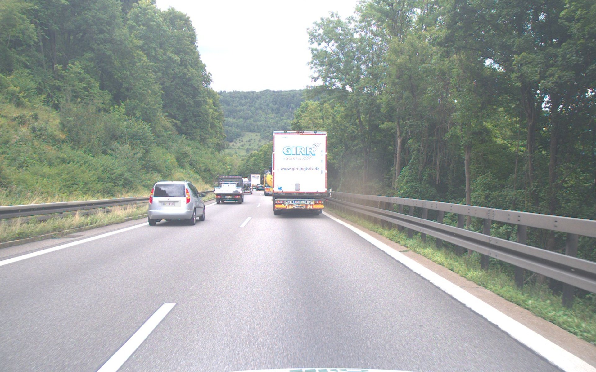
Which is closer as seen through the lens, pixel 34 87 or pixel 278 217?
pixel 278 217

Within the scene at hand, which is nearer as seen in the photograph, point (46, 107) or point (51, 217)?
point (51, 217)

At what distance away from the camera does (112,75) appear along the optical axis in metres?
54.6

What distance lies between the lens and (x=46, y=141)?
34.1m

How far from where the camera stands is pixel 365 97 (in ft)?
124

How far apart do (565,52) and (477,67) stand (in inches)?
348

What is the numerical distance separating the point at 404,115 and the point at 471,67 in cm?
1105

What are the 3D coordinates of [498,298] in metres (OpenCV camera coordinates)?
(2.64, 1.49, 6.77)

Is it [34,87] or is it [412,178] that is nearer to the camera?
[412,178]

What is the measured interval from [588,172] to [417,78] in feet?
39.4

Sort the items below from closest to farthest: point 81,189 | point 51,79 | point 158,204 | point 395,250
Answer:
point 395,250 < point 158,204 < point 81,189 < point 51,79

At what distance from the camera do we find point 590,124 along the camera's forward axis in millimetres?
18434

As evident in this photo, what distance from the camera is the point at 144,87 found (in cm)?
5434

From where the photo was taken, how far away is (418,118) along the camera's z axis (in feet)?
96.4

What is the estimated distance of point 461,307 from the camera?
20.5 feet

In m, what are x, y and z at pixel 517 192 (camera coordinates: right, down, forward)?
(7.43, 0.33, 17.37)

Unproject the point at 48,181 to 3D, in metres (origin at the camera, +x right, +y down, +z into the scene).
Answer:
(-12.56, -0.07, 24.75)

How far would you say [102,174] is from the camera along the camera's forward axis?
31.2m

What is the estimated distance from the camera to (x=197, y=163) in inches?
2664

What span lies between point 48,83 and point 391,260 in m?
46.8

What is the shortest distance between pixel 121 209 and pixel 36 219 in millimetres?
7333

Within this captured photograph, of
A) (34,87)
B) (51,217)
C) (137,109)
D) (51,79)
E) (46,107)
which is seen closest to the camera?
(51,217)

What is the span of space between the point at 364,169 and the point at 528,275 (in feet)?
127
